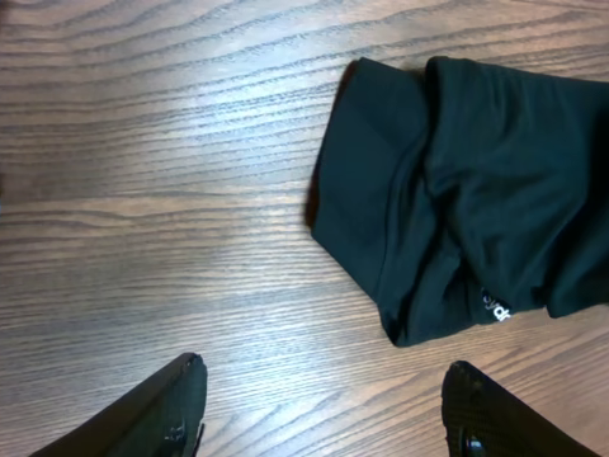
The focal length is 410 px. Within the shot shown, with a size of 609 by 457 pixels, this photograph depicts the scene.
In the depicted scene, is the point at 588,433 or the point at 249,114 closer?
the point at 249,114

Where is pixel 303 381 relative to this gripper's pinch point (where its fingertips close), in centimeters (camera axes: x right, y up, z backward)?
(-0.4, -8.0, -21.1)

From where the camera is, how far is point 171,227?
254 millimetres

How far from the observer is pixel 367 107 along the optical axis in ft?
0.879

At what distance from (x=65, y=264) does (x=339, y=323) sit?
0.181 meters

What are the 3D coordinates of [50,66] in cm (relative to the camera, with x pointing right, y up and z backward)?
(-13.0, 8.3, -21.8)

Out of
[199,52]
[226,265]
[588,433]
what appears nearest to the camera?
[199,52]

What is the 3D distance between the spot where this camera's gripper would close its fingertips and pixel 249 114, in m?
0.190

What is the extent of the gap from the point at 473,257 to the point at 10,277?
0.298m

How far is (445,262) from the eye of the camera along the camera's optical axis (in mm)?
303

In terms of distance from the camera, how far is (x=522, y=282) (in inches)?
13.01

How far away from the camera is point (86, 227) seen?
9.45 inches

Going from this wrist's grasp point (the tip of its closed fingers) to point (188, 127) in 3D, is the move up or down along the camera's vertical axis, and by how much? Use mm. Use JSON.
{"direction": "up", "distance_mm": 92}

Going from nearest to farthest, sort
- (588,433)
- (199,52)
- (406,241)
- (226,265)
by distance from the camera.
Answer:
1. (199,52)
2. (226,265)
3. (406,241)
4. (588,433)

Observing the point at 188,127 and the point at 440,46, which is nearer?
the point at 188,127

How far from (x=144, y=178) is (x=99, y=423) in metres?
0.198

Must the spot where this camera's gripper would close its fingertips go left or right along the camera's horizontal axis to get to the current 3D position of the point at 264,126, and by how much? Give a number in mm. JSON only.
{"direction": "left", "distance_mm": 29}

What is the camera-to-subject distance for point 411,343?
318 mm

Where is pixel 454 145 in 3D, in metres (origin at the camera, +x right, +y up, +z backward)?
(0.107, 0.059, -0.286)

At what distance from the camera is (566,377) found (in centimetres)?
39.7

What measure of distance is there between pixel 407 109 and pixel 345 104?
4.4 cm

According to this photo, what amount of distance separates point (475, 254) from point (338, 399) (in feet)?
0.504

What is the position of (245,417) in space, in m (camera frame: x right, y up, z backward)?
(-0.042, -0.136, -0.299)

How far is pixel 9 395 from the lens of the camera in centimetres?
24.9

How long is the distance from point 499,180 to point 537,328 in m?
0.156

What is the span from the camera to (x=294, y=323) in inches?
11.54

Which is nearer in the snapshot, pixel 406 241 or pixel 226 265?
pixel 226 265
